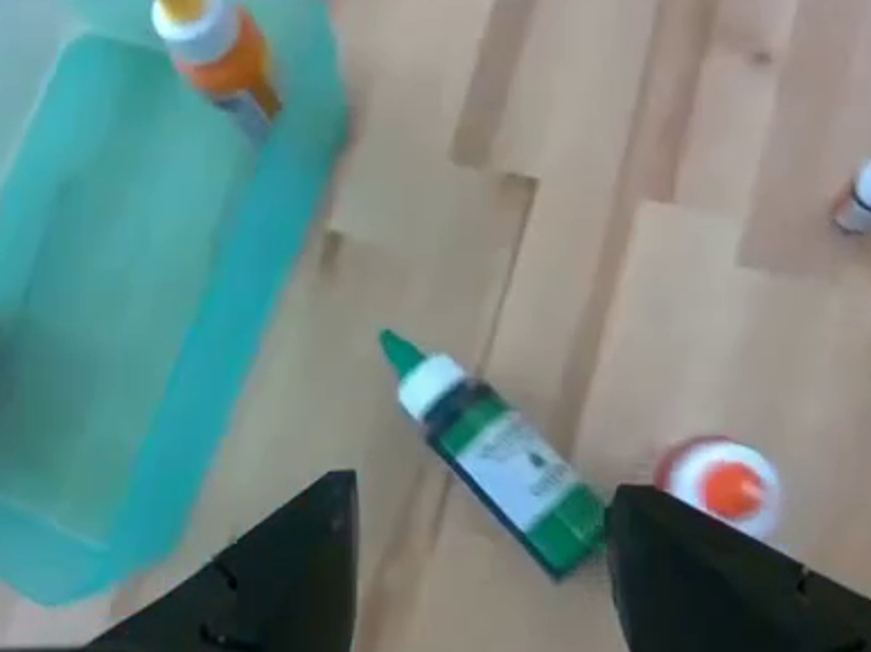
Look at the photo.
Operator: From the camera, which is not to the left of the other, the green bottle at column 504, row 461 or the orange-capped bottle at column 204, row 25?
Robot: the green bottle
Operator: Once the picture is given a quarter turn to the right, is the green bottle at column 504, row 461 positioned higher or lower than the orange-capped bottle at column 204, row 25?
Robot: lower
